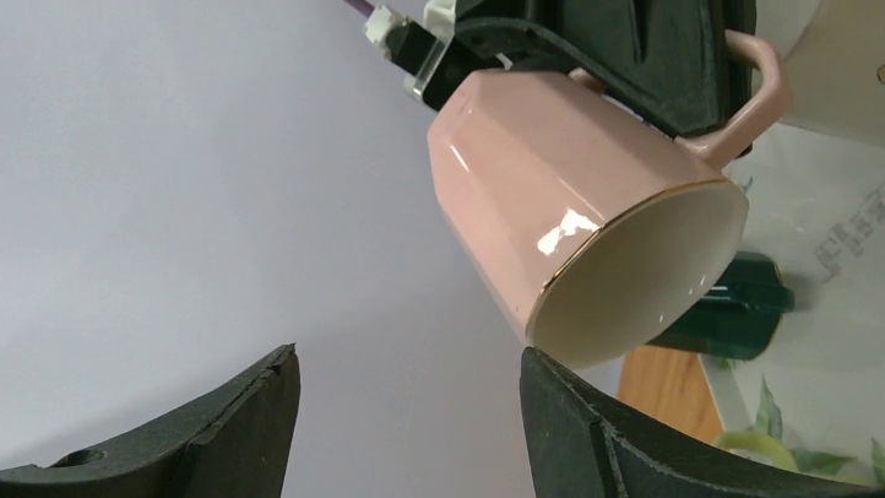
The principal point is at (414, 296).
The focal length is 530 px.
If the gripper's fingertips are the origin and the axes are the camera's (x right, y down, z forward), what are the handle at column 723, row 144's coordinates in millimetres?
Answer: 95, -64, 10
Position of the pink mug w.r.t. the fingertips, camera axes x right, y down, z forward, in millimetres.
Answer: 53, -43, 3
